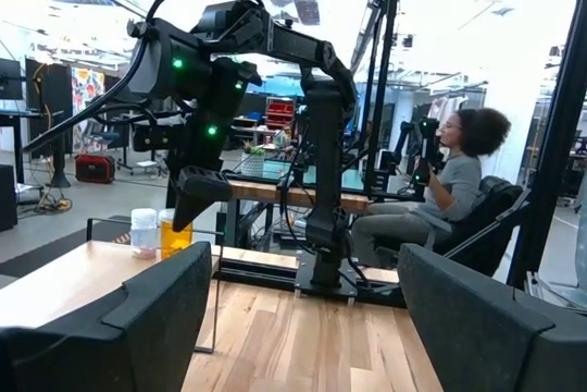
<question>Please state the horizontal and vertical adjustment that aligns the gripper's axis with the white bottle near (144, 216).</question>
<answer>left: 20.3 cm, then down: 13.6 cm</answer>
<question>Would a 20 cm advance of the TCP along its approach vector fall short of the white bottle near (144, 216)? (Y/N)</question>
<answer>Y</answer>
